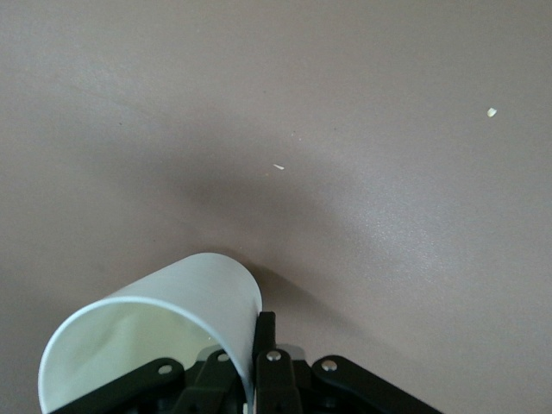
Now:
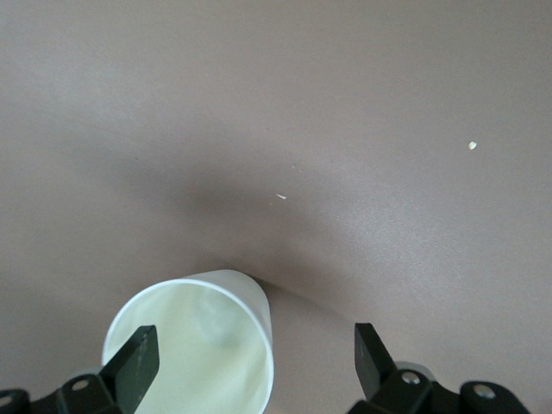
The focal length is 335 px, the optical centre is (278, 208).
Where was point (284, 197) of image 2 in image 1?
[281, 168]
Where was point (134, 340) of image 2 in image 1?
on the gripper
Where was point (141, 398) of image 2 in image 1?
on the gripper
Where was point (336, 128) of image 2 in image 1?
[341, 91]
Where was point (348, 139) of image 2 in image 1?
[353, 103]
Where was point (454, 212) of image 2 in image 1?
[469, 186]
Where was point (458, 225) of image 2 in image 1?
[473, 200]
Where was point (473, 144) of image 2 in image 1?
[493, 111]
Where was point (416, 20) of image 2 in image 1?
out of view
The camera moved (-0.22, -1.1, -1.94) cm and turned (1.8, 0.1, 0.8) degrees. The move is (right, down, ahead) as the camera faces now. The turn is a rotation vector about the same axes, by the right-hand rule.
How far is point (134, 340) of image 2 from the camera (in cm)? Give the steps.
Same point in image 1: it moves with the camera, so can't triangulate
Estimated depth: about 13.3 cm
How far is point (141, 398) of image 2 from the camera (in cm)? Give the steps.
Same point in image 1: it moves with the camera, so can't triangulate
Estimated depth: about 12.9 cm
